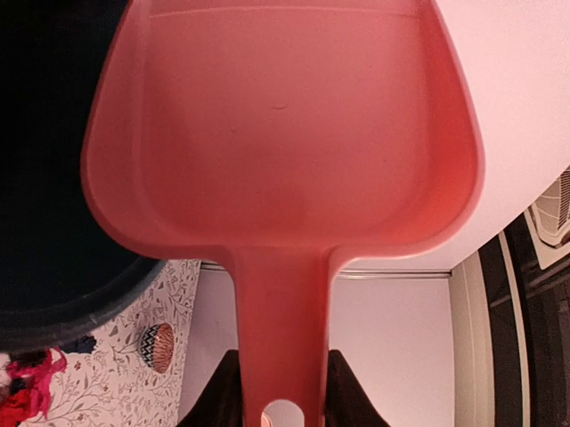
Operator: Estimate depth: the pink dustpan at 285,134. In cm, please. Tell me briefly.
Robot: The distance between the lens and the pink dustpan at 285,134 is 11.6 cm.
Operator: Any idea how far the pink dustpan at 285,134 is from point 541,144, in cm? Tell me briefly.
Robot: Going straight from the pink dustpan at 285,134 to point 541,144 covers 63.6 cm.
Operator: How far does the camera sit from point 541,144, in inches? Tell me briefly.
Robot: Seen from the camera, point 541,144 lies at a depth of 17.9 in.
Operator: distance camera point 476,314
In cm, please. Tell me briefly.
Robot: Along the camera's viewing axis, point 476,314 is 216.8 cm out.
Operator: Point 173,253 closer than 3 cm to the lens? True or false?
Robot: False.
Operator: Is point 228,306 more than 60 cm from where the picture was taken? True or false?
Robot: True.
